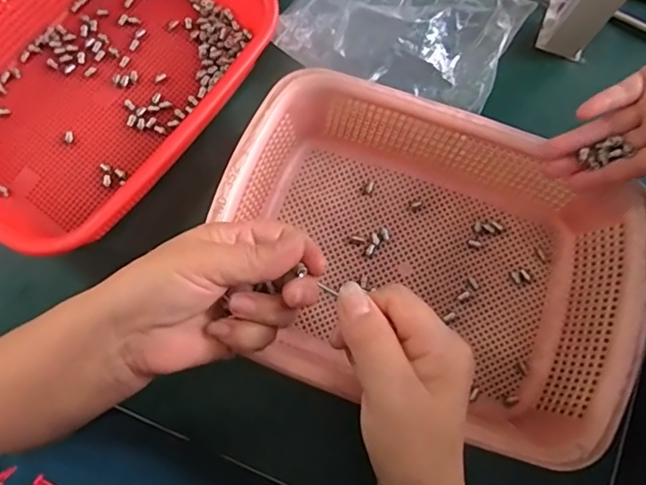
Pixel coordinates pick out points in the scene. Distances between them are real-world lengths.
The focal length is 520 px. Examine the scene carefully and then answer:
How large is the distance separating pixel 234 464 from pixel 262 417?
0.043 meters

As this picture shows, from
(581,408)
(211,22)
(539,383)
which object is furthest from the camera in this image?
(211,22)

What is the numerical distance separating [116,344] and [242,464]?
0.576 ft

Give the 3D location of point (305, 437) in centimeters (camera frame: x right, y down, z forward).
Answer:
(-1.6, 16.2, 44.2)

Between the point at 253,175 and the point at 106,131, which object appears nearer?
the point at 253,175

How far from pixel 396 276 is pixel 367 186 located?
0.080m

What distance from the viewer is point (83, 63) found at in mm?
457

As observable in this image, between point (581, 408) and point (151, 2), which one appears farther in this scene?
point (151, 2)

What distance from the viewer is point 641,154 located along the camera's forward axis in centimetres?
35.8

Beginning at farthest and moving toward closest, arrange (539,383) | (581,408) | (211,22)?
(211,22) → (539,383) → (581,408)

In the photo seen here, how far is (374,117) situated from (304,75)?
6.4 cm

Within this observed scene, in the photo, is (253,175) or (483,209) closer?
(253,175)

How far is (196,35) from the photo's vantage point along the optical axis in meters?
0.469

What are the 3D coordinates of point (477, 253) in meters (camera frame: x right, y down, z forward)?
(0.127, 0.008, 0.446)

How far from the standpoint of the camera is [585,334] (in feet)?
1.302

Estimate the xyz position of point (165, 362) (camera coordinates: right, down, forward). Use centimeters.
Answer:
(-8.9, 6.7, 29.1)

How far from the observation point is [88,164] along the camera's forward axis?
17.22 inches

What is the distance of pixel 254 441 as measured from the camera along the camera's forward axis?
0.429 metres

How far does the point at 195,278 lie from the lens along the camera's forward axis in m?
0.276

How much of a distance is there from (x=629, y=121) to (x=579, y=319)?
147mm

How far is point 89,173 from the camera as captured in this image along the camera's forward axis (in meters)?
0.437

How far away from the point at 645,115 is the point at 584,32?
5.55 inches

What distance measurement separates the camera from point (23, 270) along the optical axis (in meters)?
0.437
